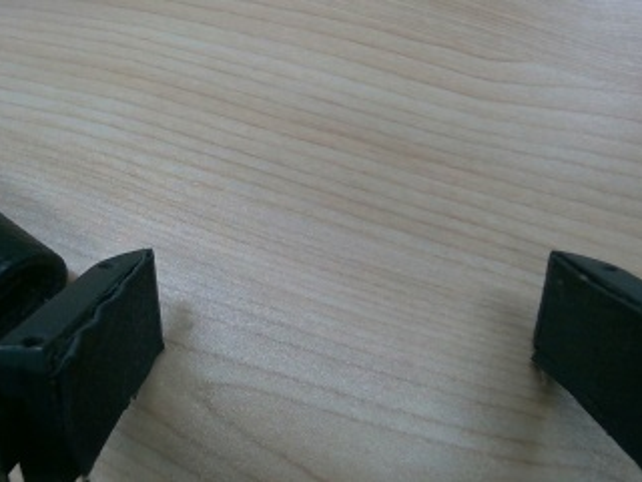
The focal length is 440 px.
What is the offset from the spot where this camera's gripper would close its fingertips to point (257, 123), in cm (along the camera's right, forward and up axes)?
(-2.4, 1.6, 4.1)

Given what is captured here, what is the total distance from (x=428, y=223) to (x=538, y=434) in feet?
0.176

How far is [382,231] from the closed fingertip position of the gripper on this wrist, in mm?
14

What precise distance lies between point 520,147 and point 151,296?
10.8cm

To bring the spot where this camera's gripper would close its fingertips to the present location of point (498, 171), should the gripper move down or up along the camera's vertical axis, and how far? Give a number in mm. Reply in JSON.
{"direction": "up", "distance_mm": 26}

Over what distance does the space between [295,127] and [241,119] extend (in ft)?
0.054

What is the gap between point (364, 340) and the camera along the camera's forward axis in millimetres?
101

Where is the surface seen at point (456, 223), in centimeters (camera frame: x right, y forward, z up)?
(3.5, 11.5, 0.5)

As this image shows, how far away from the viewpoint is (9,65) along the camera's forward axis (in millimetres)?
137

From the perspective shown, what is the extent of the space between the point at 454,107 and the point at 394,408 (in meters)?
0.090

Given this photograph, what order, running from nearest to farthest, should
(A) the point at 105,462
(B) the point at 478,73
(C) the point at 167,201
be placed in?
(A) the point at 105,462
(C) the point at 167,201
(B) the point at 478,73

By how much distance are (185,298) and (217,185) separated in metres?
0.033

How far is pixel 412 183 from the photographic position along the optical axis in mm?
121

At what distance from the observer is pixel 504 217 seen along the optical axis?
0.383ft

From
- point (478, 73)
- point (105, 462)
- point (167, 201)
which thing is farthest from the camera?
point (478, 73)

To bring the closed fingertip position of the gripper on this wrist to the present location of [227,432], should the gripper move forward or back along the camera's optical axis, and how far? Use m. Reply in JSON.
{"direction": "back", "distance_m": 0.022}

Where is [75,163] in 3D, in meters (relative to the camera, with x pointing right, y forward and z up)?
(-0.069, 0.121, 0.022)

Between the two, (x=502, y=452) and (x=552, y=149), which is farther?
(x=552, y=149)

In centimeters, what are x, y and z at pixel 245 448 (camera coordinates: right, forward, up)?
(-1.6, 8.9, -4.3)

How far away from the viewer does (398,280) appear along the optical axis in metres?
0.108

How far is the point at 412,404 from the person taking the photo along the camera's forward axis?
9.5 cm

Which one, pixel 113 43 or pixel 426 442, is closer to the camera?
pixel 426 442

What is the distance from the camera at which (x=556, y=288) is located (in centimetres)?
8.0

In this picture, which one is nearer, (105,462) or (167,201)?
(105,462)

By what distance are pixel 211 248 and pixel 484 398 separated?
7.3 centimetres

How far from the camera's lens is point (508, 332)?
0.103m

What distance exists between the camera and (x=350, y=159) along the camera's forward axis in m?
0.124
